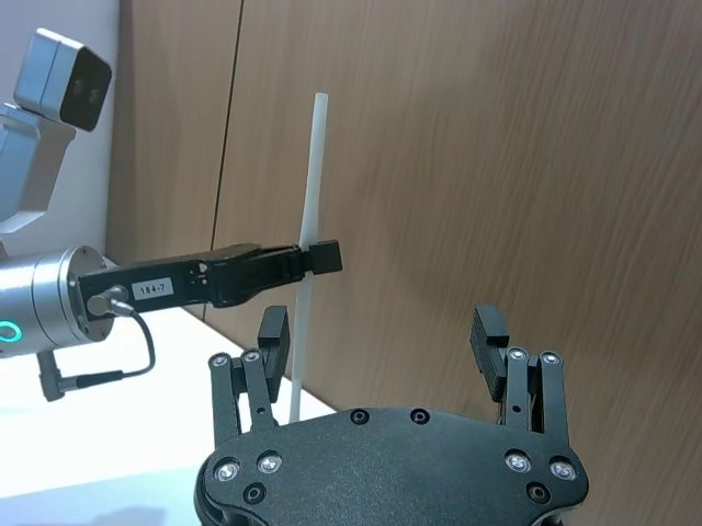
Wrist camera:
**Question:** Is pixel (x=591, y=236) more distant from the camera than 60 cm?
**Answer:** no

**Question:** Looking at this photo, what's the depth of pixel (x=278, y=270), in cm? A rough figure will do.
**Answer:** 25 cm

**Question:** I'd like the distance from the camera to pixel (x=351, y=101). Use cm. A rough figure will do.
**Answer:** 47 cm

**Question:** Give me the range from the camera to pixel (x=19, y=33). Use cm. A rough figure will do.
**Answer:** 66 cm

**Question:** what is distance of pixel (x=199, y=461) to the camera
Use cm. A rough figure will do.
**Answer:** 40 cm

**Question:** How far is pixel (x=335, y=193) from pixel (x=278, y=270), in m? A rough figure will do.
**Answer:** 0.27 m

